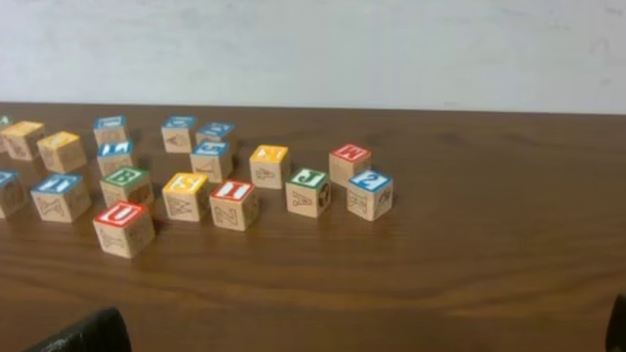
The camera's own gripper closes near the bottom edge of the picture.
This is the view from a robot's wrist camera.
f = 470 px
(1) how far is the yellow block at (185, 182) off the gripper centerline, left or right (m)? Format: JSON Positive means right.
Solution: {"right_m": -0.15}
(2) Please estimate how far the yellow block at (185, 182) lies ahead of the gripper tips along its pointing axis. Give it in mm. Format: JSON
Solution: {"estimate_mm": 293}
